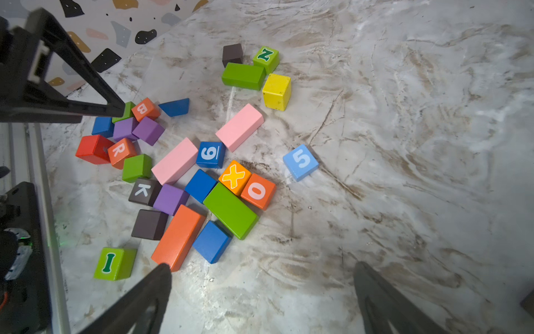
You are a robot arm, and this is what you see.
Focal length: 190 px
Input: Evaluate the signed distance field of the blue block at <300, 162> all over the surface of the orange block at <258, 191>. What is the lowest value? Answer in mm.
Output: 22
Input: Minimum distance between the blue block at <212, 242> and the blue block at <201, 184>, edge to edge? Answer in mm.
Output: 23
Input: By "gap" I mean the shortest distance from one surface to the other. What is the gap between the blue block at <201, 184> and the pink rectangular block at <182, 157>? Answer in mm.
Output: 16
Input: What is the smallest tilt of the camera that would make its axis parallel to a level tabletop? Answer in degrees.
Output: 67
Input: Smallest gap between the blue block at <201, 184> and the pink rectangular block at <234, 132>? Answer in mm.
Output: 39
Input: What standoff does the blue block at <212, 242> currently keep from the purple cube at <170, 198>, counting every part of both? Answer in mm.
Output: 41
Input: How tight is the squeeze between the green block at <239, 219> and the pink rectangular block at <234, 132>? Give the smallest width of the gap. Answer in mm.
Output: 41
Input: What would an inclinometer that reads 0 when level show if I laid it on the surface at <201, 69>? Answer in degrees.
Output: 0
